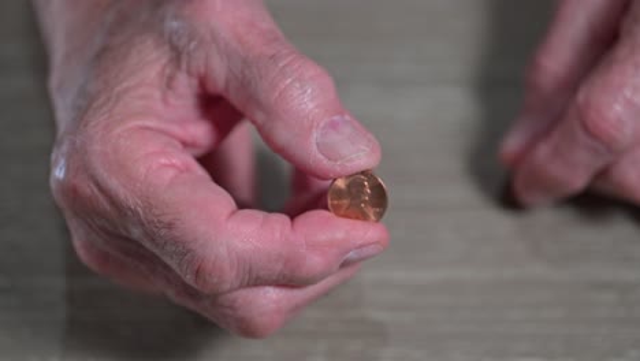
### From the camera's point of view, how much farther is pixel (395, 298) than the copper coin @ (358, 197)?
roughly 7.3 cm

### Say how far pixel (204, 248) is from the copper coin @ (358, 197).
roughly 5.3 cm

### Any idea how far pixel (476, 174) is from pixel (100, 145)?
roughly 17.6 cm

### Can you tell me which is farther away, pixel (476, 174) or pixel (204, 248)?
pixel (476, 174)

### Range to pixel (100, 145)?
roughly 38.6 cm

